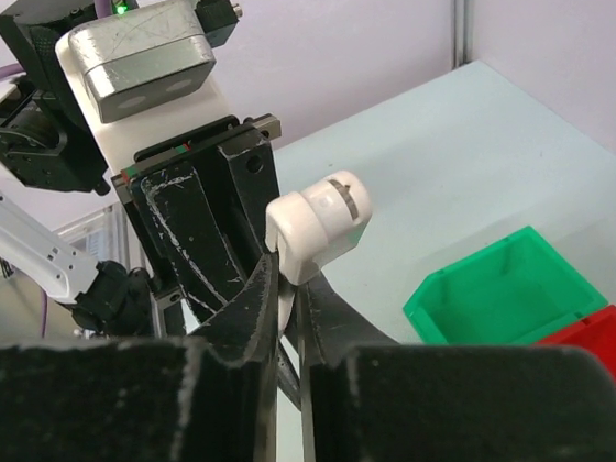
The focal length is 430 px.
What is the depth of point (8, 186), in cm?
81.8
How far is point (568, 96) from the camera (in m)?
0.684
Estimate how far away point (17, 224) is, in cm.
50.1
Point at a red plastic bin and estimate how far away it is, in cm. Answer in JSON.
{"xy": [607, 332], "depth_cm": 45.6}
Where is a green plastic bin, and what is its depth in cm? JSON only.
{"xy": [512, 294], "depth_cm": 56.0}
